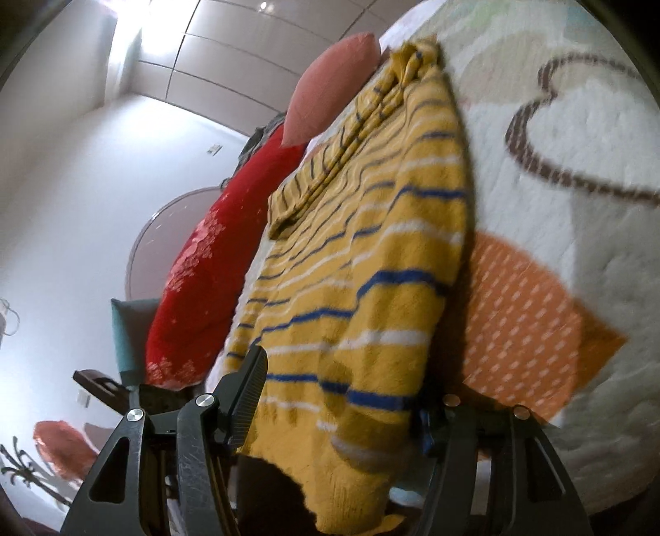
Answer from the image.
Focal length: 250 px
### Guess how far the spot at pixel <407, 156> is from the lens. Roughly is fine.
124 millimetres

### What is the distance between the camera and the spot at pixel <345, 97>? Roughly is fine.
529 millimetres

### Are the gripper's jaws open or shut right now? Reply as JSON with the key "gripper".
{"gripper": "open"}

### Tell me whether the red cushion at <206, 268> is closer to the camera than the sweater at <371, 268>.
No

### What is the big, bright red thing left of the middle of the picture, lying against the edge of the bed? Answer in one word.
Cushion

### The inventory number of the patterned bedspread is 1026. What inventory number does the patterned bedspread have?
Inventory number 1026

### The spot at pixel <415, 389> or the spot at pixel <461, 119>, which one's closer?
The spot at pixel <415, 389>

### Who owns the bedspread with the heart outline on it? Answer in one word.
Unknown

